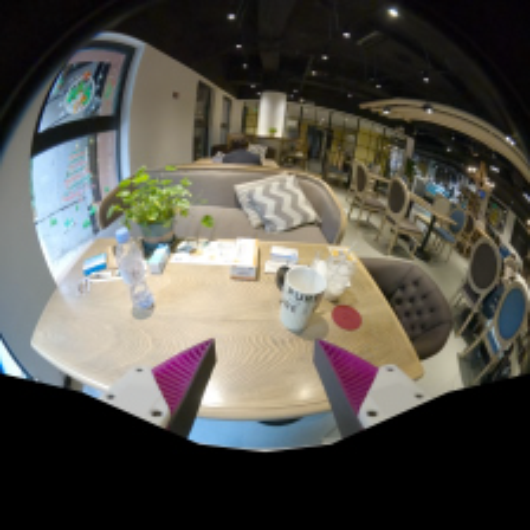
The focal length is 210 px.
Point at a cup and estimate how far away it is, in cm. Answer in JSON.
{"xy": [296, 294], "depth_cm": 40.6}
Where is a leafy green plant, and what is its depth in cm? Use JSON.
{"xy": [145, 199], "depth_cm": 56.6}
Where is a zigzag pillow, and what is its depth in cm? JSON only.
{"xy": [280, 204], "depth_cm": 136.7}
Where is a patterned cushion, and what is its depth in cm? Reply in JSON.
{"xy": [242, 190], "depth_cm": 147.7}
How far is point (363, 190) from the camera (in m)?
2.65
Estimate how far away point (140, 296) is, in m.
0.44
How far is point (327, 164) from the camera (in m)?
5.64
